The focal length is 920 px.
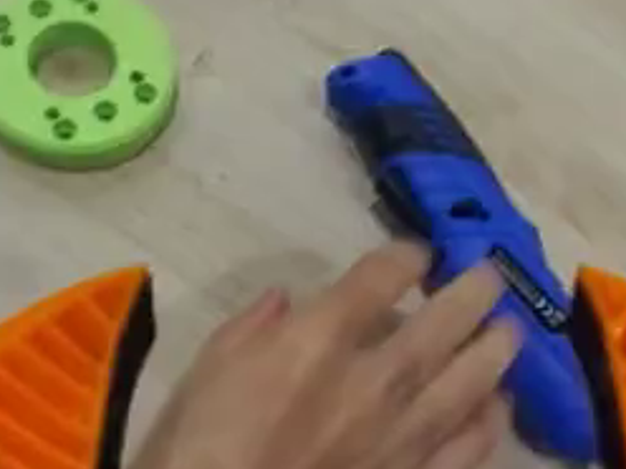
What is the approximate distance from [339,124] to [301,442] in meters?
0.17

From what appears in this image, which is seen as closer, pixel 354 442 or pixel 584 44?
pixel 354 442

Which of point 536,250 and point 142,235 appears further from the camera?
point 142,235

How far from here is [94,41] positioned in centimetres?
40.6

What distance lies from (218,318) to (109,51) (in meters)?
0.13

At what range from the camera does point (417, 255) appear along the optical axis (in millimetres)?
342

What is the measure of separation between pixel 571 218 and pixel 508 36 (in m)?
0.09

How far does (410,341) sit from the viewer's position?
0.32 metres

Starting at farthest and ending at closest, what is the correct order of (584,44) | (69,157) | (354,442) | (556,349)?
1. (584,44)
2. (69,157)
3. (556,349)
4. (354,442)

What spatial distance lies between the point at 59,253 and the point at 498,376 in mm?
197

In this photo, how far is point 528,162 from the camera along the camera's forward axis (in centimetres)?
44.1

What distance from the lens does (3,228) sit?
0.40 metres

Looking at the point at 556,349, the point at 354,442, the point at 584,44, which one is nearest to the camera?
the point at 354,442

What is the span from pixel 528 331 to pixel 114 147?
187 millimetres

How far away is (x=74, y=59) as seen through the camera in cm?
41.1

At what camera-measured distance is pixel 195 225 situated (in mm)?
417

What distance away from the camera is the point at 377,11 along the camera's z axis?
1.421 feet

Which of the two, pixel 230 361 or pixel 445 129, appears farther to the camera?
pixel 445 129

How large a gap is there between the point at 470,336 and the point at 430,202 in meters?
0.06

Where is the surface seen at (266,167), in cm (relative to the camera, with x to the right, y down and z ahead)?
(-2.1, -3.0, 42.2)

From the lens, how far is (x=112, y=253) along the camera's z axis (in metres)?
0.41

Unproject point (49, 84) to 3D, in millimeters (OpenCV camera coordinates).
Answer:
(-115, -66, 408)

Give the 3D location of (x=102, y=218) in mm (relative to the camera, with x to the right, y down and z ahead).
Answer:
(-93, -7, 410)
